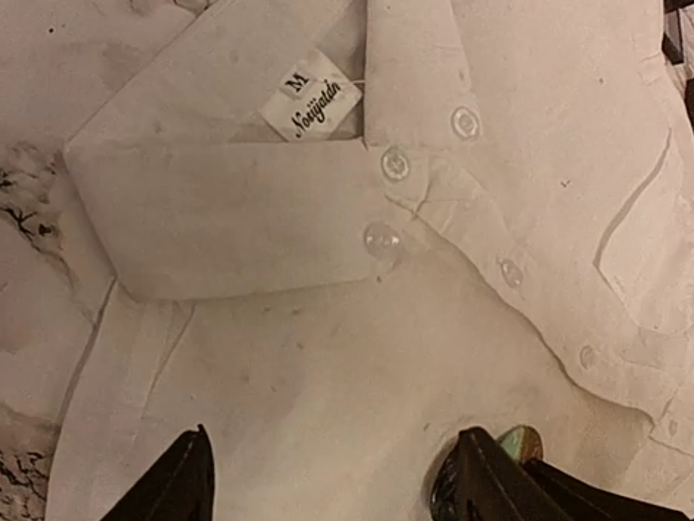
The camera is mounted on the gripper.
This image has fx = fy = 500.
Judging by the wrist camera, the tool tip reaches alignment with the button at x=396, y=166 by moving up.
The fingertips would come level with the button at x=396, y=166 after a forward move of 0.109 meters.
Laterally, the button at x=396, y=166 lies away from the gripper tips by 0.024 meters right.
